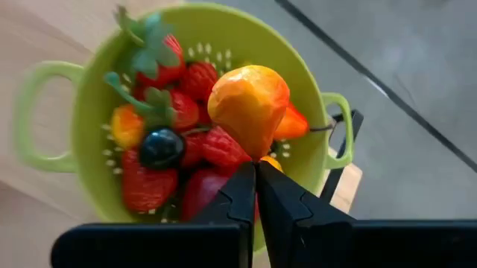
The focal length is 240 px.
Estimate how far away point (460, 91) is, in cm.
207.0
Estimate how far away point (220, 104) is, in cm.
9.5
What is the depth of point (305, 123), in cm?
16.4
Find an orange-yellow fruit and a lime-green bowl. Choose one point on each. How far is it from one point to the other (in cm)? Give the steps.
Orange-yellow fruit: at (249, 105), depth ≈ 9.1 cm
Lime-green bowl: at (89, 97), depth ≈ 12.4 cm
Offset in the image plane ≈ 8.1 cm
Depth offset = 12.4 − 9.1 = 3.3 cm
Straight-line distance = √(offset in the image plane² + depth offset²) = √(8.1² + 3.3²) = 8.7 cm
